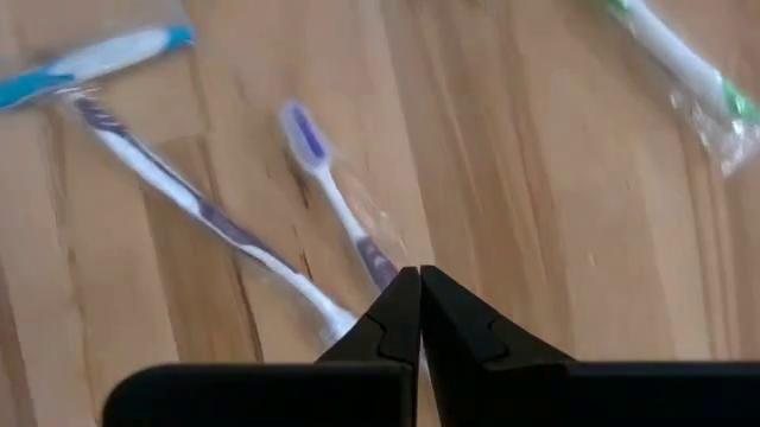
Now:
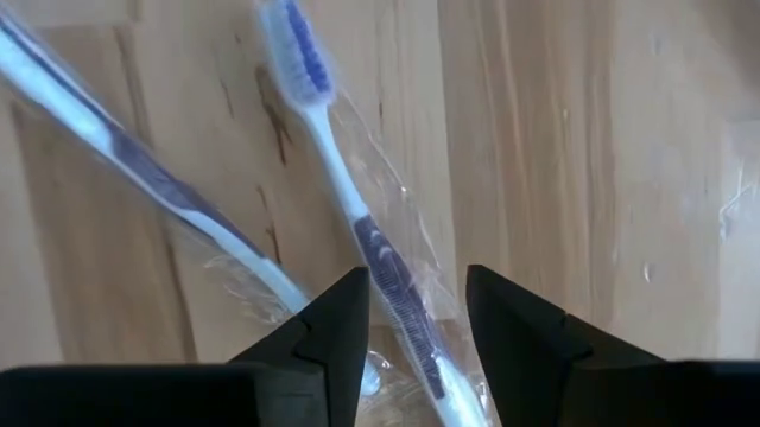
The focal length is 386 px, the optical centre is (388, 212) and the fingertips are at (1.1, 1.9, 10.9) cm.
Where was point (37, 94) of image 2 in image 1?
[157, 184]
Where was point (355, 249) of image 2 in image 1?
[359, 261]
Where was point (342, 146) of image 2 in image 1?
[343, 191]
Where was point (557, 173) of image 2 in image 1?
[503, 190]
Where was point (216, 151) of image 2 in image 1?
[262, 205]
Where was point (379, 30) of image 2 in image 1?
[359, 113]
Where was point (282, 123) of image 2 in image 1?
[303, 182]
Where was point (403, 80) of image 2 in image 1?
[379, 142]
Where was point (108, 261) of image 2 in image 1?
[201, 284]
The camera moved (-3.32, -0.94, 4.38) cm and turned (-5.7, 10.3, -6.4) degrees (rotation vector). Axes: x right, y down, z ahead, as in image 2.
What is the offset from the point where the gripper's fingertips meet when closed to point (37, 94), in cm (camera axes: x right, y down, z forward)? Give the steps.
Same point in image 1: (157, 184)
Lens distortion: small
With the camera's turn undone = (157, 184) rotated by (5.7, -10.3, 6.4) degrees = (53, 104)
Parallax in x = 53 − 37 = 16 px
Pixels from centre = 53 − 388 = -335 px
Depth = (focal length × move right − pixels from centre × move ahead) ÷ parallax = (386 × (-3.32) − (-335) × 4.38) ÷ 16 = (-1281.52 − (-1467.3)) ÷ 16 = 185.78 ÷ 16 = 11.6 cm
Right of the camera ≈ -10.7 cm
Down from the camera ≈ -3.6 cm
From the fingertips = (right, down, depth) − fingertips = (-10.7, -3.6, 11.6) − (1.1, 1.9, 10.9) = (-11.8, -5.5, 0.7) cm
Between the fingers? no
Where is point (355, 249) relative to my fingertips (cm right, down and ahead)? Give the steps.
Same point in image 1: (359, 261)
Lens distortion: small
With the camera's turn undone = (359, 261) rotated by (5.7, -10.3, 6.4) degrees = (285, 216)
Parallax in x = 285 − 355 = -70 px
Pixels from centre = 285 − 388 = -103 px
Depth = (focal length × move right − pixels from centre × move ahead) ÷ parallax = (386 × (-3.32) − (-103) × 4.38) ÷ (-70) = (-1281.52 − (-451.14)) ÷ (-70) = -830.38 ÷ (-70) = 11.9 cm
Right of the camera = (x − centre x) × depth ÷ focal length = (355 − 388) × 11.9 ÷ 386 = -1.0 cm
Down from the camera = (y − centre y) × depth ÷ focal length = (249 − 212) × 11.9 ÷ 386 = 1.1 cm
From the fingertips = (right, down, depth) − fingertips = (-1.0, 1.1, 11.9) − (1.1, 1.9, 10.9) = (-2.1, -0.8, 1.0) cm
Between the fingers? maybe
